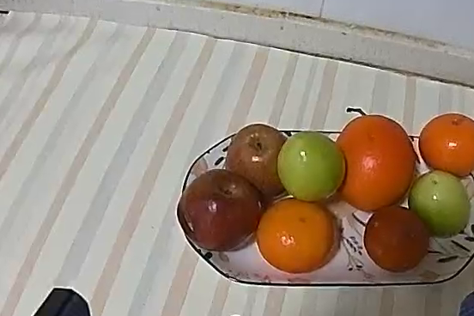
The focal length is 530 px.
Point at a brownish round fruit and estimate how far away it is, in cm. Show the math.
Position in the image: (394, 237)
Edges: (382, 267), (410, 211)
Span in the image = sqrt((410 - 382)^2 + (267 - 211)^2) = 63 px
True span: about 5.2 cm
Depth = focal length * true span / span in the image = 530 * 5.2 / 63 = 43.7 cm
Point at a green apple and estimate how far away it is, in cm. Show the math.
Position in the image: (308, 159)
Edges: (311, 131), (311, 201)
Span in the image = 201 - 131 = 70 px
True span: about 5.5 cm
Depth = focal length * true span / span in the image = 530 * 5.5 / 70 = 41.6 cm
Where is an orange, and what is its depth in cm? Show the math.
Position in the image: (299, 237)
Edges: (258, 228), (336, 246)
Span in the image = sqrt((336 - 258)^2 + (246 - 228)^2) = 80 px
True span: about 6.6 cm
Depth = focal length * true span / span in the image = 530 * 6.6 / 80 = 43.7 cm
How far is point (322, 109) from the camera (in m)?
0.567
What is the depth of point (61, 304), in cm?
10.3
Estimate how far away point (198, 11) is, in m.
0.604
